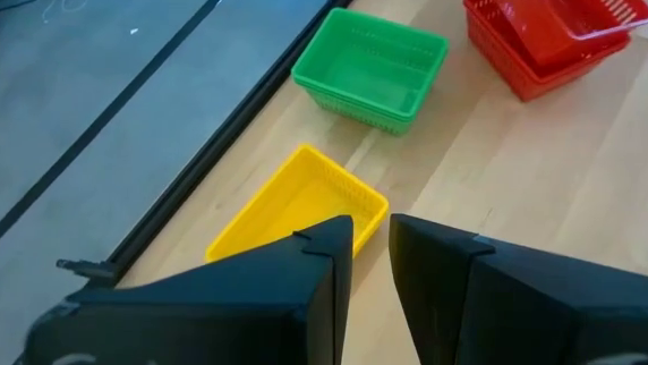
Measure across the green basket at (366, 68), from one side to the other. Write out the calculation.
Physical size ≈ 12.6 cm
Opposite edges: (349, 115), (384, 21)
Size in pixels = √((384 - 349)² + (115 - 21)²) = 100 px
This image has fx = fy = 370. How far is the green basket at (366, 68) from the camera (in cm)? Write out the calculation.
Distance = focal length × physical size / size in pixels = 370 × 12.6 / 100 = 46.6 cm
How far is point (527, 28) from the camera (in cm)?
41.3
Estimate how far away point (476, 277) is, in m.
0.061
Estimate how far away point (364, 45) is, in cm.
48.7
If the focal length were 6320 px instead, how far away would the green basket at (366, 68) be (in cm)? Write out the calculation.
Distance = focal length × physical size / size in pixels = 6320 × 12.6 / 100 = 796.3 cm
